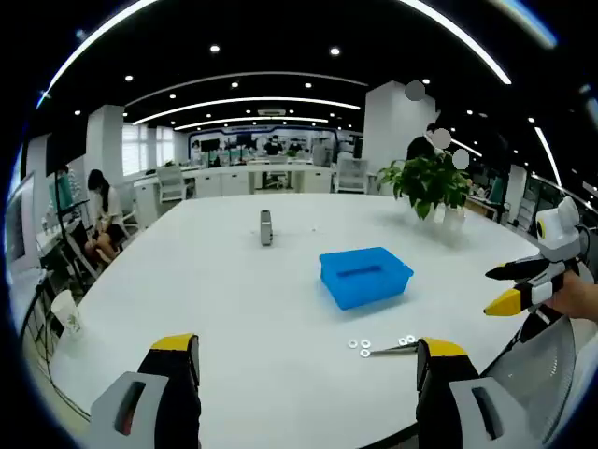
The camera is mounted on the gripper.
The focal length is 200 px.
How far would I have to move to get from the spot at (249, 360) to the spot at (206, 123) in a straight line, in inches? Roughly 255.9 in
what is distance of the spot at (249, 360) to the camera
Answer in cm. Roughly 23.1 cm
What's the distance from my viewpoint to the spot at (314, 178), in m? Roughly 2.723 m
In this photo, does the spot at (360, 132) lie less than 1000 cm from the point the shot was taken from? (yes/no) Yes
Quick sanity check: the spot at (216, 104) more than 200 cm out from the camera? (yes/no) Yes
